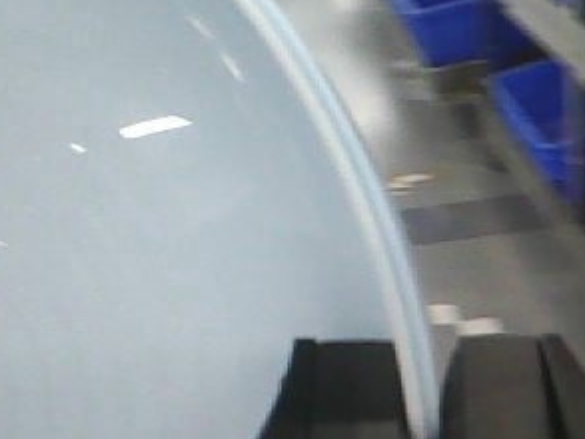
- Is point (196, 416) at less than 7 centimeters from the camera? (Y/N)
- N
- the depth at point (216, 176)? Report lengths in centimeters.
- about 14.9 centimeters
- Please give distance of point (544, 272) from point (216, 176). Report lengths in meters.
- about 1.942 meters
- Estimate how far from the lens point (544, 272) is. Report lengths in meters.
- about 2.014 meters
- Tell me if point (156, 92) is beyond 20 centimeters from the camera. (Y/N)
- N
